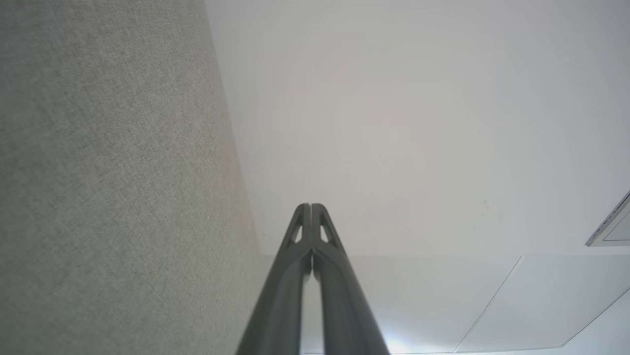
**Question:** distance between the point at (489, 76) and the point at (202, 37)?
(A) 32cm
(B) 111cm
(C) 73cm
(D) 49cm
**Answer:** (D) 49cm

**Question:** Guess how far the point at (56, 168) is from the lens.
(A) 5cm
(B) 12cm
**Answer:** (B) 12cm

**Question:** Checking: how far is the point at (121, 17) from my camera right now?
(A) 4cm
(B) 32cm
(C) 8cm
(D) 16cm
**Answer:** (D) 16cm

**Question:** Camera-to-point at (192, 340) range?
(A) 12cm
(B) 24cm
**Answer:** (B) 24cm

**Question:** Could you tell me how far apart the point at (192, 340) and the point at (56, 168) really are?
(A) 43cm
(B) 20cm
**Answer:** (B) 20cm

